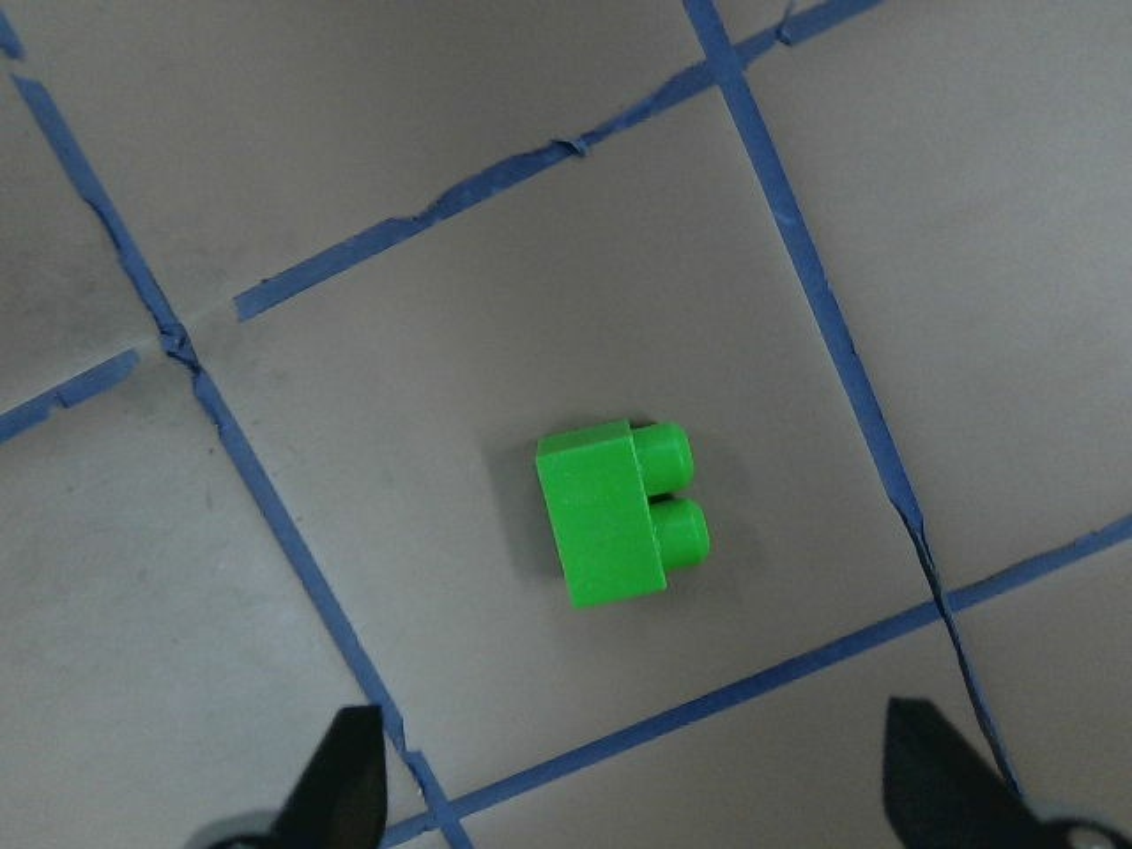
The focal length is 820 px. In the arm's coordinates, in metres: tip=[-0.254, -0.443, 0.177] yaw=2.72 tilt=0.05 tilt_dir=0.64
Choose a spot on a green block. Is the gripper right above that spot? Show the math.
Green block: at (611, 513)
Where the gripper would land: (611, 515)
Offset right in the image ≈ 0.000 m
Offset up in the image ≈ 0.001 m
Image right, in the arm's axes = (cos(yaw), sin(yaw)) = (cos(2.72), sin(2.72)) = (-0.912, 0.409)
Image up, in the arm's axes = (-sin(yaw), cos(yaw)) = (-0.409, -0.912)
Move = offset right × image right + offset up × image up = 0.000 × (-0.912, 0.409) + 0.001 × (-0.409, -0.912) = (0.000, -0.001) m
New position = tip + move = (-0.254, -0.443) + (0.000, -0.001) = (-0.254, -0.444) m
Length of the move = √(0.000² + (-0.001)²) = 0.001 m
Lined up (within 0.02 m)? 0.001 < 0.02, so yes
